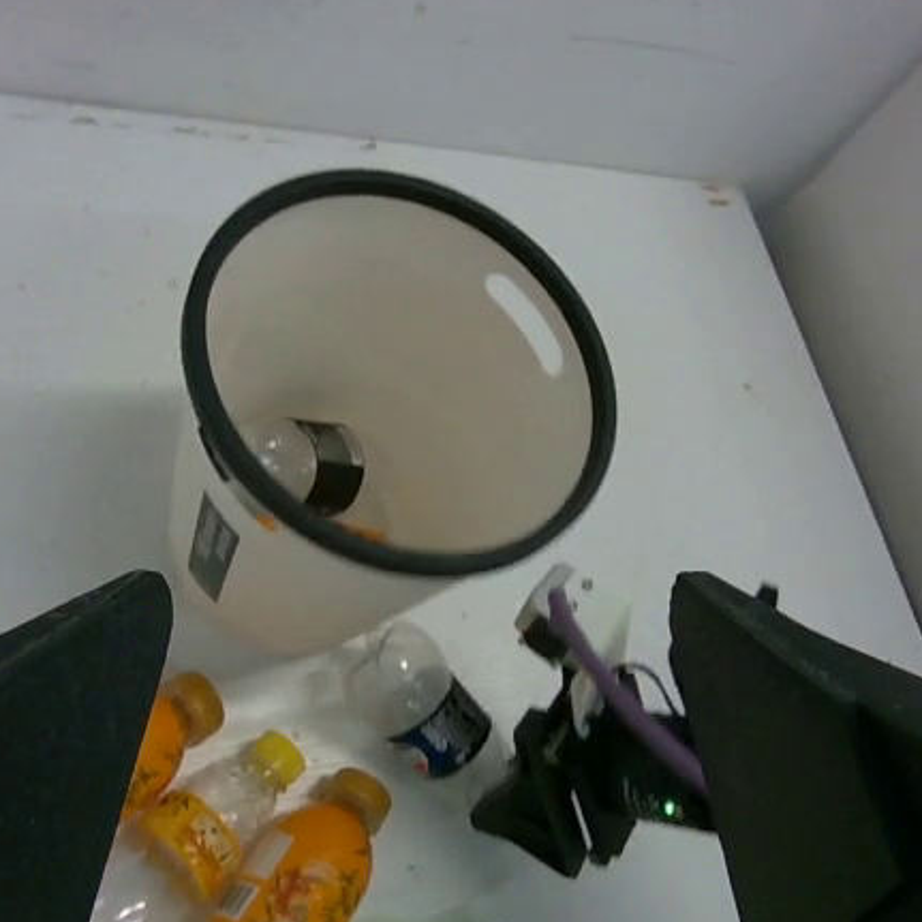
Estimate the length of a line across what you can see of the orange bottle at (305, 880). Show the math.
Physical span ≈ 6.1 cm
Edge pixels: (252, 849), (354, 909)
Apparent span = √((354 - 252)² + (909 - 849)²) = 118 px
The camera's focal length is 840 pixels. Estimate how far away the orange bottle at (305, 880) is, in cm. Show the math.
Distance = focal length × physical span / apparent span = 840 × 6.1 / 118 = 43.4 cm
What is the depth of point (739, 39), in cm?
71.7
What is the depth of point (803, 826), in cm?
9.4
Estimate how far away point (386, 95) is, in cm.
68.5
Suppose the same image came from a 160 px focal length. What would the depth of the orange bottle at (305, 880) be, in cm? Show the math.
Distance = focal length × physical span / apparent span = 160 × 6.1 / 118 = 8.3 cm
